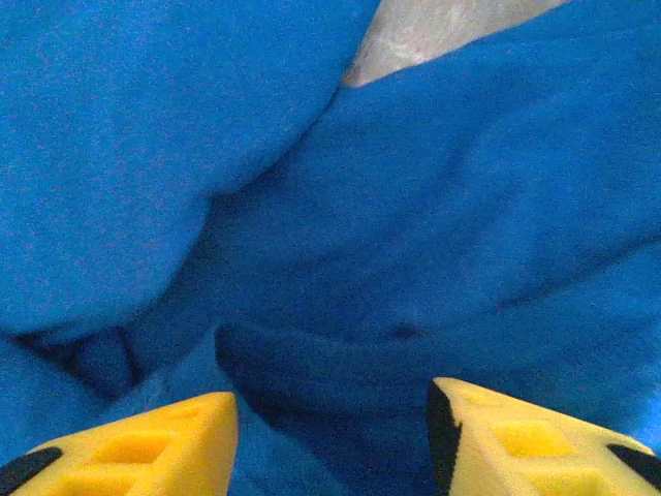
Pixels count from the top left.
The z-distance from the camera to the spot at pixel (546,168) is 120 millimetres.
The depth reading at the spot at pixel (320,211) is 128 millimetres.
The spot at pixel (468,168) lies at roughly 121 millimetres from the camera.
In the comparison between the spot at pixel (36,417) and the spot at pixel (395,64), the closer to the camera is the spot at pixel (36,417).
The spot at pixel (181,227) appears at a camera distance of 117 millimetres.
